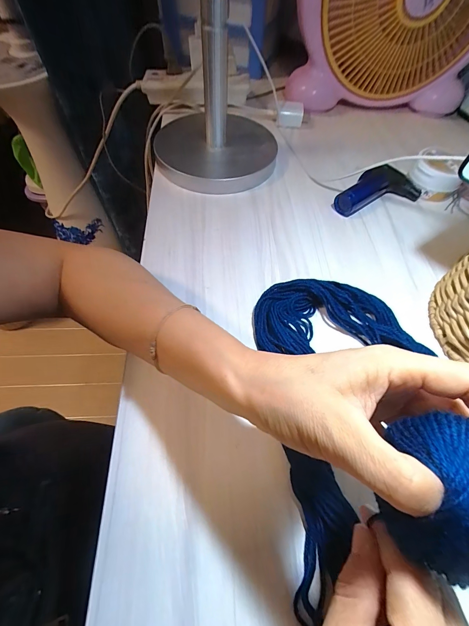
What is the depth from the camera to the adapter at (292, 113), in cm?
49.0
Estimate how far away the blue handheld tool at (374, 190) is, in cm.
38.5
